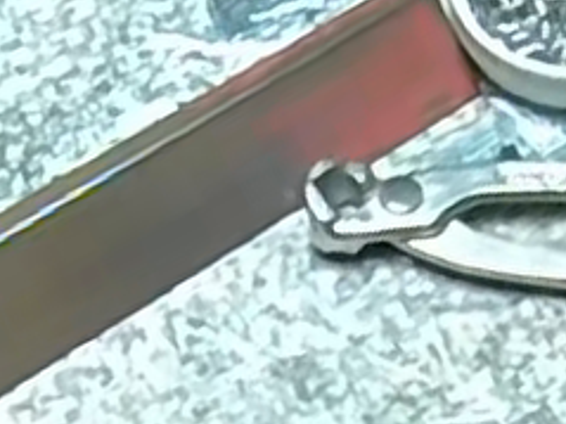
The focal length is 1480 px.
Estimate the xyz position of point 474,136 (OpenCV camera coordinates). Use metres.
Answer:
(0.055, -0.022, 0.425)

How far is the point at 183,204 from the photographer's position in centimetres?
40.4

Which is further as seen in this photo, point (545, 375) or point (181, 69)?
point (181, 69)

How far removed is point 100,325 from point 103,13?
11.3 centimetres

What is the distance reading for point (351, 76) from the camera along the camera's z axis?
1.366 feet

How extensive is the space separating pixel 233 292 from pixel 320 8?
106 mm

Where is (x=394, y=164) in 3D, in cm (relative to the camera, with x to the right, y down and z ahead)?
(3.2, -1.4, 42.5)

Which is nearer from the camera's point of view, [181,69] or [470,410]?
[470,410]

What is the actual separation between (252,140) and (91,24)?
0.081 meters

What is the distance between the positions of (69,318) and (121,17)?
11.1cm

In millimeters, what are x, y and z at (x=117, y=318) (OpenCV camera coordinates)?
(-44, 28, 398)

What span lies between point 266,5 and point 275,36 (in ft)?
0.040

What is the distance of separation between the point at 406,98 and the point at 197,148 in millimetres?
63

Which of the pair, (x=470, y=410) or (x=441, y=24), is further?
(x=441, y=24)

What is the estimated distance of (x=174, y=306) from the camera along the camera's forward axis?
1.310 ft

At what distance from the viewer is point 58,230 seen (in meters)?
0.392

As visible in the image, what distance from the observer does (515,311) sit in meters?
0.392

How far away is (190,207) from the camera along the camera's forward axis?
40.4 cm

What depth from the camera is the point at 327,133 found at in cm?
41.6

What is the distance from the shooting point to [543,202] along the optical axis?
407 millimetres

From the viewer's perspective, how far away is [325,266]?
0.402 m
